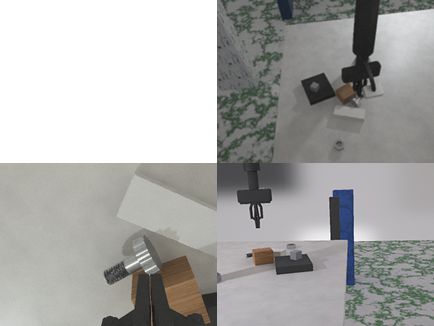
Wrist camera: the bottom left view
Query: From the camera, how far is the block near (180,217)? Tell me briefly.
Result: Roughly 237 mm.
Query: what depth is pixel (32,194) at
Tell me briefly.
Result: About 279 mm from the camera.
Query: what's the gap in depth from pixel (141,200) to pixel (87,206)
Tell me briefly.
Result: Pixel (87,206) is farther by 41 mm.
